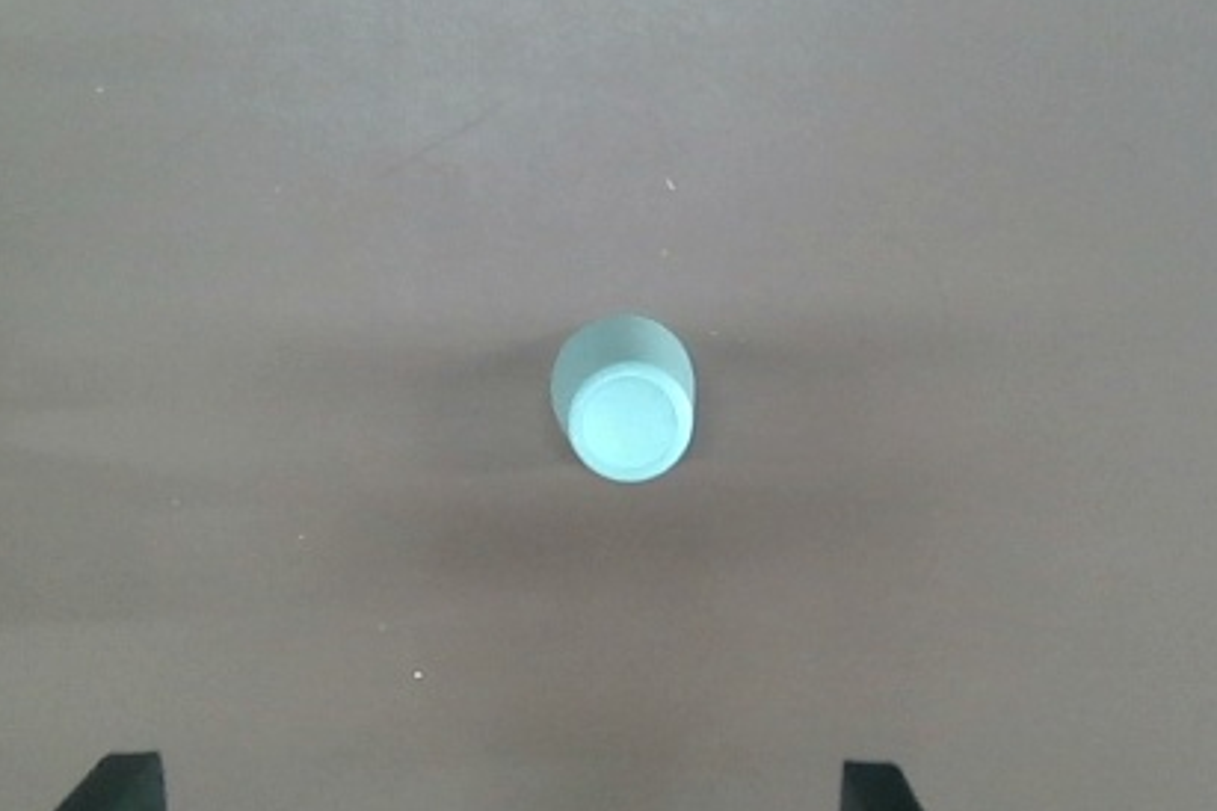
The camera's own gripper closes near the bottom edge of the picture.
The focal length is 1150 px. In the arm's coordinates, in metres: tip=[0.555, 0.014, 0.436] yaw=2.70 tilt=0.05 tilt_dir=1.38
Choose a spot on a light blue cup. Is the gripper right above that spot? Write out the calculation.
Light blue cup: pixel (626, 374)
Going straight down, the gripper lands at: (551, 349)
Error right in the picture ≈ 0.034 m
Error up in the picture ≈ 0.001 m
Picture right, in the arm's axes = (cos(yaw), sin(yaw)) = (cos(2.70), sin(2.70)) = (-0.904, 0.427)
Picture up, in the arm's axes = (-sin(yaw), cos(yaw)) = (-0.427, -0.904)
Move = error right × picture right + error up × picture up = 0.034 × (-0.904, 0.427) + 0.001 × (-0.427, -0.904) = (-0.031, 0.014) m
Target = tip + move = (0.555, 0.014) + (-0.031, 0.014) = (0.524, 0.028) m
Distance to move = √((-0.031)² + 0.014²) = 0.034 m
Lined up (within 0.02 m)? 0.034 ≥ 0.02, so no
